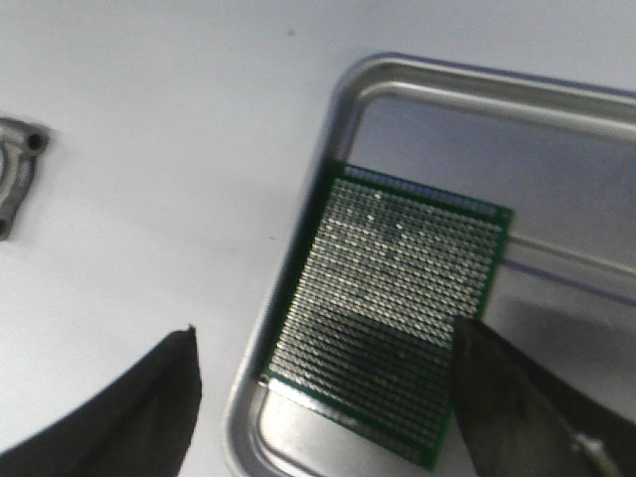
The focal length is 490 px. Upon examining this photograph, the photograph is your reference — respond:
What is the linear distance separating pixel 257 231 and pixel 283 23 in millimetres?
84

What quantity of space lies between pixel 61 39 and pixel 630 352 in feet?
0.85

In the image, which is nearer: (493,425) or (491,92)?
(493,425)

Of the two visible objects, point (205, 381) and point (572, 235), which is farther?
point (205, 381)

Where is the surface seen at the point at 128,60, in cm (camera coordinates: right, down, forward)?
(-8.2, -7.3, 21.7)

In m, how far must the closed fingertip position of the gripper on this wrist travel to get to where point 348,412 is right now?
0.05

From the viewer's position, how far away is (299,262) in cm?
16.9

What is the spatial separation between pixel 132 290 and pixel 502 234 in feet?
0.45

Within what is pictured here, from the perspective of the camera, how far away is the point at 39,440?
73 mm

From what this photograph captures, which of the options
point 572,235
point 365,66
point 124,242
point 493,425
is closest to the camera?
point 493,425

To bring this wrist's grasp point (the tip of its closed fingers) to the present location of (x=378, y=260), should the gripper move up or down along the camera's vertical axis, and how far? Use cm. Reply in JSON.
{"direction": "up", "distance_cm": 2.1}

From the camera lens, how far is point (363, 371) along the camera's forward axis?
15.6 cm

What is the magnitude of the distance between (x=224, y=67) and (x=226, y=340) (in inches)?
4.28

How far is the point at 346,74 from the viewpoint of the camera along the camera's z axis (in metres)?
0.17

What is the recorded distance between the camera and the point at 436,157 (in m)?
0.16

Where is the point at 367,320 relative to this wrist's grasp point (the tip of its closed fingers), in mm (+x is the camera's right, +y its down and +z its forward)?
(14, -2, 42)

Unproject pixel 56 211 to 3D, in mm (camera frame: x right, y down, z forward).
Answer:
(-111, -7, 212)

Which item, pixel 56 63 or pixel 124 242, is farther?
pixel 56 63

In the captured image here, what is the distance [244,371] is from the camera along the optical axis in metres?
0.17

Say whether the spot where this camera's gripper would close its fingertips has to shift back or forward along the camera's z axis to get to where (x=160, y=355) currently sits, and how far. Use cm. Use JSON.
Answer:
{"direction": "back", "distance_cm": 1.8}

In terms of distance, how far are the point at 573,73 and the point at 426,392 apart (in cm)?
11.1

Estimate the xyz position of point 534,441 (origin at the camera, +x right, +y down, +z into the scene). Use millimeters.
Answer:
(34, 33, 76)

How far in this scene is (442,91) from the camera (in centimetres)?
16.6

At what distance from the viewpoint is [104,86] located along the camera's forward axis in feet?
0.71

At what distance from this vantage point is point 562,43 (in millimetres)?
160

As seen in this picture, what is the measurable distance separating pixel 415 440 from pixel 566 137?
0.10 m

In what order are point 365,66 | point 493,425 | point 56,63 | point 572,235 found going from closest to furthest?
point 493,425, point 572,235, point 365,66, point 56,63
